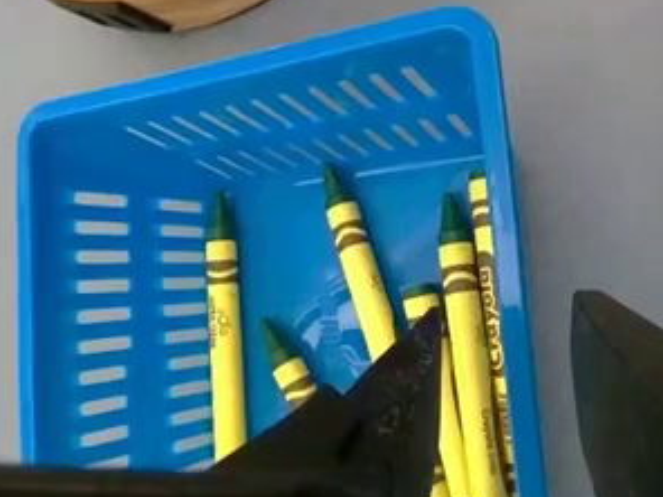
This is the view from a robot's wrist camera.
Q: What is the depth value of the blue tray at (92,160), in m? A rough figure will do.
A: 0.18 m, roughly.
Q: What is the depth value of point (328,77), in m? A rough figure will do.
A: 0.14 m, roughly.
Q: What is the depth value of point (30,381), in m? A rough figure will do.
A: 0.17 m, roughly.
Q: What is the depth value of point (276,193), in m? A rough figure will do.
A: 0.21 m, roughly.
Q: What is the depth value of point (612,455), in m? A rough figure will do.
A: 0.08 m, roughly.
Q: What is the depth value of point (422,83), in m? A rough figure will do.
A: 0.14 m, roughly.
